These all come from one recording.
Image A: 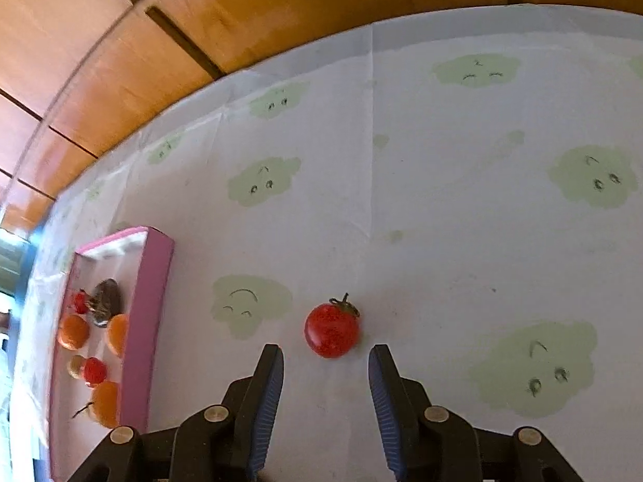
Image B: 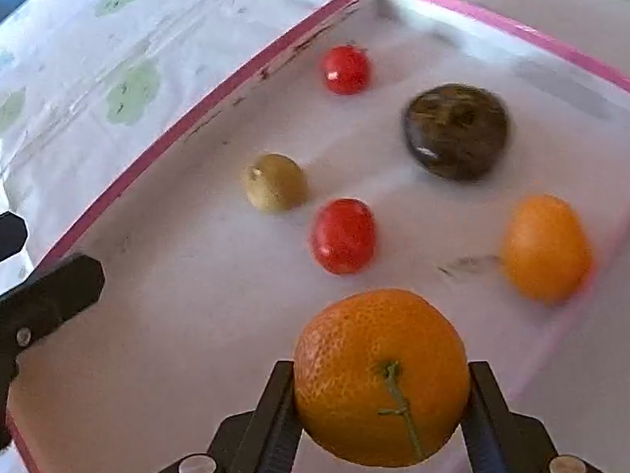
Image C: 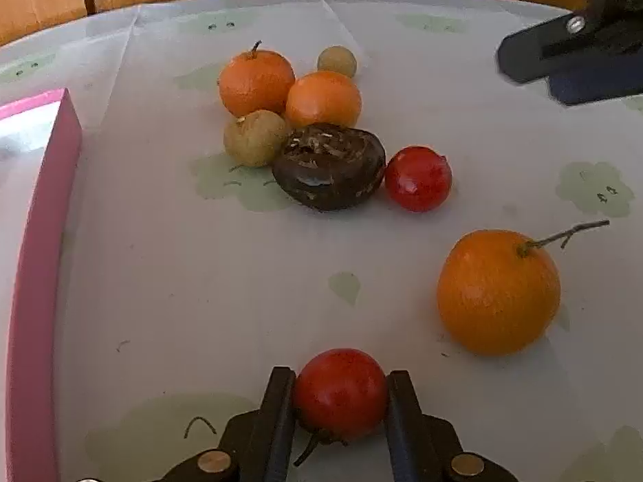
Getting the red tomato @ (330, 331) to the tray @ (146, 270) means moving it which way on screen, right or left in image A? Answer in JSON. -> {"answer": "left"}
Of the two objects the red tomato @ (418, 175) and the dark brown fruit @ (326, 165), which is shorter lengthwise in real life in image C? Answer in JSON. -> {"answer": "red tomato"}
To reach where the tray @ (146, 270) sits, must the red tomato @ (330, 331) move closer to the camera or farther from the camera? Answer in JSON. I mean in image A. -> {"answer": "farther"}
